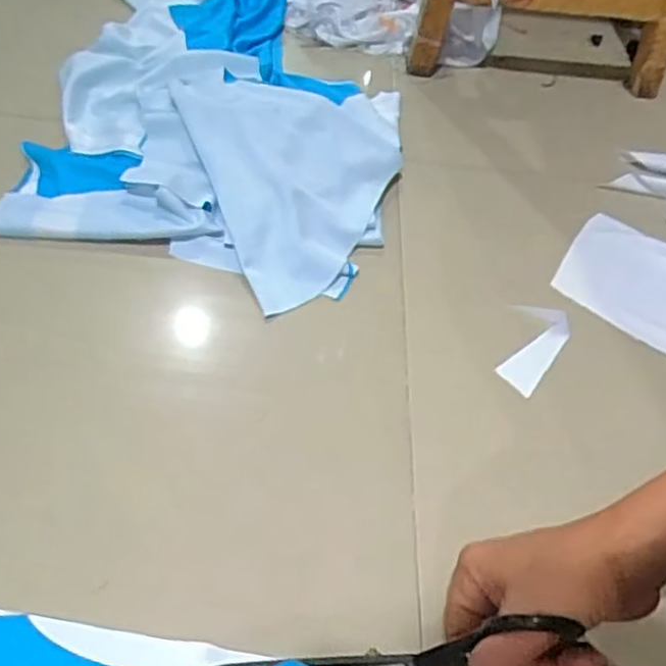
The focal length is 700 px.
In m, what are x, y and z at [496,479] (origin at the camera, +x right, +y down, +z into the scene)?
(0.123, 0.110, 0.531)

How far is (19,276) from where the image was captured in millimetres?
594

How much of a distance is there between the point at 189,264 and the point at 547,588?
39.7cm

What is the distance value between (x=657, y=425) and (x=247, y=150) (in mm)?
427

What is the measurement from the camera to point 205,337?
577 mm

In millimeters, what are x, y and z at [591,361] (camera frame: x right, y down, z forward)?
(223, 25, 611)

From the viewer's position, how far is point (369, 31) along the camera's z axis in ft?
2.947

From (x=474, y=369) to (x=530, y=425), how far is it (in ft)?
0.213

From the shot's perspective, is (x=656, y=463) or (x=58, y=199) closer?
(x=656, y=463)

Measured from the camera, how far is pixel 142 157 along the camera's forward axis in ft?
2.194

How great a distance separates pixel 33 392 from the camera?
0.530 metres

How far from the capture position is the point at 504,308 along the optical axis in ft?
2.120

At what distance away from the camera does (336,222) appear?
656 millimetres

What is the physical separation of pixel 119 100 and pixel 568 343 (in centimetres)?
50.8

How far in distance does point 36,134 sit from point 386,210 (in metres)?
0.371

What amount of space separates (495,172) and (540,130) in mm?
103

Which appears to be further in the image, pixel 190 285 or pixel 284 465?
pixel 190 285

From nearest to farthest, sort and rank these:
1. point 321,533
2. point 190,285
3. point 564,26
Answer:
point 321,533
point 190,285
point 564,26

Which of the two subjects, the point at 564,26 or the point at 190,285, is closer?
the point at 190,285

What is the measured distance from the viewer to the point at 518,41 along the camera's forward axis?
100.1cm

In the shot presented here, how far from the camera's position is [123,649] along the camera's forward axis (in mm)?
416

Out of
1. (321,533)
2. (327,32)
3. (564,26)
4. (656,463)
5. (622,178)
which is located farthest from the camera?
(564,26)

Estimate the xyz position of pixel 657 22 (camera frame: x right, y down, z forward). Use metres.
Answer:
(0.390, -0.373, 0.846)
